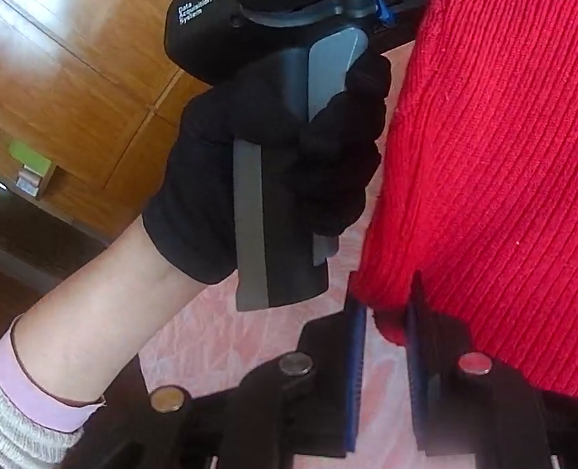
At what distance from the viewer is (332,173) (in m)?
0.149

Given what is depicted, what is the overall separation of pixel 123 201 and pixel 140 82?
486 millimetres

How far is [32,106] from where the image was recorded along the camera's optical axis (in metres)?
1.289

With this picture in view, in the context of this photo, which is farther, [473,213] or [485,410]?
[473,213]

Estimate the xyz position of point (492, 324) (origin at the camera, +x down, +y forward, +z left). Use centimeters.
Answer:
(2.8, 10.8, -5.7)

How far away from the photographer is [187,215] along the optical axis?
18.1 cm

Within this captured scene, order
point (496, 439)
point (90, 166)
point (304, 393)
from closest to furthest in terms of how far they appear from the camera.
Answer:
1. point (496, 439)
2. point (304, 393)
3. point (90, 166)

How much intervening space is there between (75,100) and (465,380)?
64.60 inches

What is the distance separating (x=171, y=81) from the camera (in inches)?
59.02

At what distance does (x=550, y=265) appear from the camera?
0.100 m

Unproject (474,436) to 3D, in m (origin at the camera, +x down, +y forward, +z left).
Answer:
(0.039, 0.065, -0.032)

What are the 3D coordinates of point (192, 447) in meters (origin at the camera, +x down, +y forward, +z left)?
(0.041, 0.072, 0.021)

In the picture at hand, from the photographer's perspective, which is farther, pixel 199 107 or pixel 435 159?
pixel 199 107

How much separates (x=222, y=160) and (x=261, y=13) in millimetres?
62

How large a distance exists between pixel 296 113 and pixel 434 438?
0.115m

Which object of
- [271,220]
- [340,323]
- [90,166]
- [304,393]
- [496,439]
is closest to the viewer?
[496,439]

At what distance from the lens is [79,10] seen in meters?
1.216

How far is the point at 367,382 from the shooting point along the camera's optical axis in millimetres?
242

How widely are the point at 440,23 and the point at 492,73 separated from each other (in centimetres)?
2.5

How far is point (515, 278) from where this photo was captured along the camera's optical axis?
10.6 cm

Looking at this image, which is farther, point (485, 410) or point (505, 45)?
point (505, 45)

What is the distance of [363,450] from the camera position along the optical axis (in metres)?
0.224

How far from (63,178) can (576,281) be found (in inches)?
71.83
